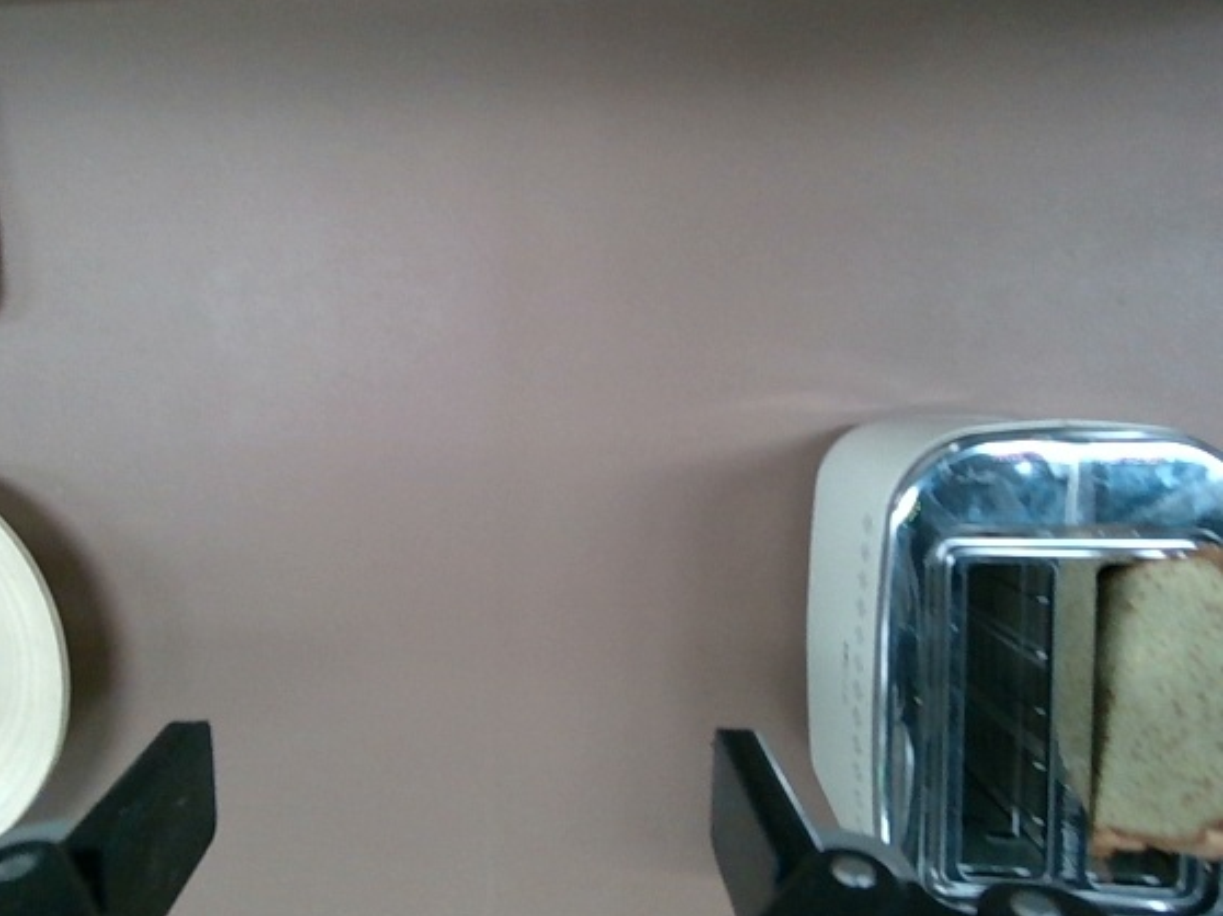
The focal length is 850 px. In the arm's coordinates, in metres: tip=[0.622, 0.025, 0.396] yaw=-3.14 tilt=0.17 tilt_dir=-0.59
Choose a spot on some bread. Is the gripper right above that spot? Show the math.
Bread: pixel (1158, 779)
Spot straight below the gripper: (590, 514)
Offset right in the picture ≈ 0.235 m
Offset up in the picture ≈ -0.082 m
Picture right, in the arm's axes = (cos(yaw), sin(yaw)) = (cos(-3.14), sin(-3.14)) = (-1.000, -0.002)
Picture up, in the arm's axes = (-sin(yaw), cos(yaw)) = (0.002, -1.000)
Move = offset right * picture right + offset up * picture up = 0.235 * (-1.000, -0.002) + (-0.082) * (0.002, -1.000) = (-0.235, 0.082) m
Target = tip + move = (0.622, 0.025) + (-0.235, 0.082) = (0.387, 0.107) m
Distance to move = sqrt((-0.235)^2 + 0.082^2) = 0.249 m
Lined up (within 0.02 m)? 0.249 >= 0.02, so no
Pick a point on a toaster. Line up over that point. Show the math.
Toaster: pixel (967, 531)
Spot straight below the gripper: (590, 514)
Offset right in the picture ≈ 0.171 m
Offset up in the picture ≈ 0.013 m
Picture right, in the arm's axes = (cos(yaw), sin(yaw)) = (cos(-3.14), sin(-3.14)) = (-1.000, -0.002)
Picture up, in the arm's axes = (-sin(yaw), cos(yaw)) = (0.002, -1.000)
Move = offset right * picture right + offset up * picture up = 0.171 * (-1.000, -0.002) + 0.013 * (0.002, -1.000) = (-0.171, -0.013) m
Target = tip + move = (0.622, 0.025) + (-0.171, -0.013) = (0.451, 0.012) m
Distance to move = sqrt((-0.171)^2 + (-0.013)^2) = 0.171 m
Lined up before the move (within 0.02 m)? 0.171 >= 0.02, so no
